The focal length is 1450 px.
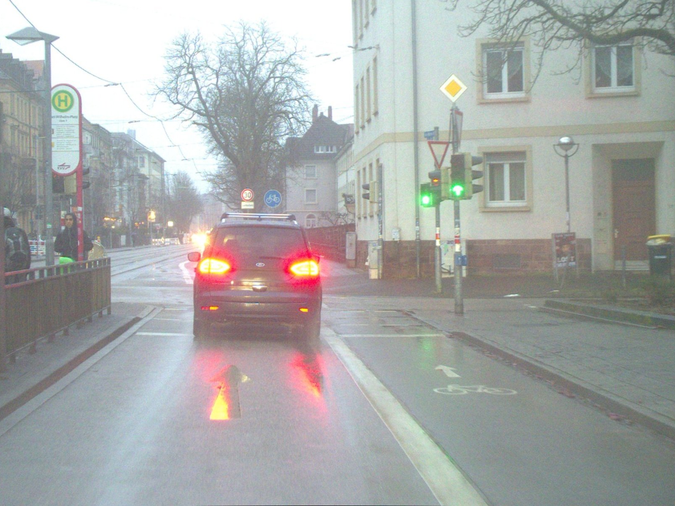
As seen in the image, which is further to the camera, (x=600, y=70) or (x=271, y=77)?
(x=271, y=77)

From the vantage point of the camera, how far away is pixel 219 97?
68.0 m

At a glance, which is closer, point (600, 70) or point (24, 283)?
point (24, 283)

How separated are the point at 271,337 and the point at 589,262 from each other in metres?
17.6

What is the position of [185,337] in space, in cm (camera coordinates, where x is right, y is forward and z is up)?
(-217, 2067, -121)

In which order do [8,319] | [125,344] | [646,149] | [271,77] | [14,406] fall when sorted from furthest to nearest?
[271,77], [646,149], [125,344], [8,319], [14,406]

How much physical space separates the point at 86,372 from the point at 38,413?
3.82 meters

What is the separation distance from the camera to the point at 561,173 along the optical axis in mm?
39557

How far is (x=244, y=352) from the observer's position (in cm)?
1820

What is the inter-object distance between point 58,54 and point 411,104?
74.8 feet

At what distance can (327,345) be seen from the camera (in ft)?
64.7

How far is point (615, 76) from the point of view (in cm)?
4378

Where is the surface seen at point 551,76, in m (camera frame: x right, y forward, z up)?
(5.84, 39.60, 4.81)

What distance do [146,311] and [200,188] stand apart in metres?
41.7

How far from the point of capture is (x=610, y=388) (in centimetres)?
1336

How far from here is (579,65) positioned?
39266 millimetres

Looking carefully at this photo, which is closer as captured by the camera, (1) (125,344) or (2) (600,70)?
(1) (125,344)

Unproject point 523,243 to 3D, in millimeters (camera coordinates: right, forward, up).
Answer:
(5131, 39969, 270)

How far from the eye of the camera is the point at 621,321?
73.1ft

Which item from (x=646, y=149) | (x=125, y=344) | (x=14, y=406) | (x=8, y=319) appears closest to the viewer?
(x=14, y=406)

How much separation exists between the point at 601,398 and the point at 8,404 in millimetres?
5362

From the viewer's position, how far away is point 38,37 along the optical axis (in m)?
18.8

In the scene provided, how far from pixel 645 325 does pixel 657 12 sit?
19.4 metres
